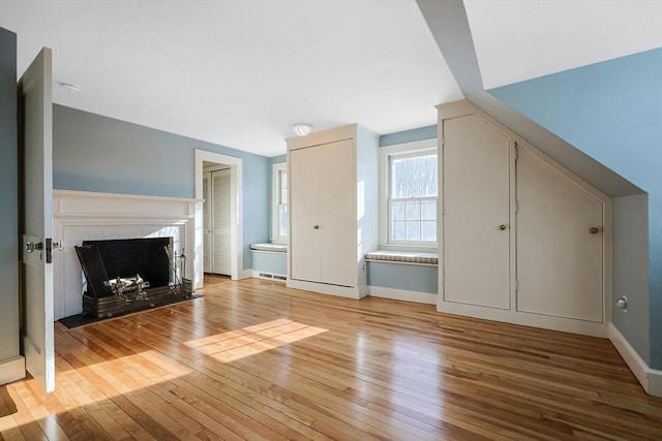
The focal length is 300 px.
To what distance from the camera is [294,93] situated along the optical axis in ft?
10.2

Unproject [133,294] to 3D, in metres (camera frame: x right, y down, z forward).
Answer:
(-2.31, 0.87, 3.56)

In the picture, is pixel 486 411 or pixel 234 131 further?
pixel 234 131

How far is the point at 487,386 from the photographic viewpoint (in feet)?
6.22

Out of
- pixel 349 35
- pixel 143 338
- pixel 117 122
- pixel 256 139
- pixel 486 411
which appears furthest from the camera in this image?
pixel 256 139

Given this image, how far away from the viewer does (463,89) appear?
282 cm

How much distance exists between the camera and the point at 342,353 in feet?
7.84

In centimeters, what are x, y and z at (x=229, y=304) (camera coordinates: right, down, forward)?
(-131, 108, 391)

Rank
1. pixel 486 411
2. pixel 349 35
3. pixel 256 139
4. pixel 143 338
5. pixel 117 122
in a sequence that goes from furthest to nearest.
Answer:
pixel 256 139, pixel 117 122, pixel 143 338, pixel 349 35, pixel 486 411

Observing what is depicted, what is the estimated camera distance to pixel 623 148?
1942 mm

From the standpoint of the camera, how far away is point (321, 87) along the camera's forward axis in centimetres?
296

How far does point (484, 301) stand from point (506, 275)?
1.18 ft

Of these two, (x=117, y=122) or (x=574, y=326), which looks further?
(x=117, y=122)

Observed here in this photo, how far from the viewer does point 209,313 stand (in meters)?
3.51

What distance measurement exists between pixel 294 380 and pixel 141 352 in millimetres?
1351

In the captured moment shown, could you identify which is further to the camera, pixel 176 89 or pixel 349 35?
pixel 176 89

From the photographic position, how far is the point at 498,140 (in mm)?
3160

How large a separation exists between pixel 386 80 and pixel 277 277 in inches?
149

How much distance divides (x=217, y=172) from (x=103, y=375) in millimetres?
4484

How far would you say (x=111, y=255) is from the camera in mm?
3711

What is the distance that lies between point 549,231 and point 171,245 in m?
4.57

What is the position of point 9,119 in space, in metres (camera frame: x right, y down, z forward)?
(-2.13, -0.67, 2.01)

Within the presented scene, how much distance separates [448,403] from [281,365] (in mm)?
1133
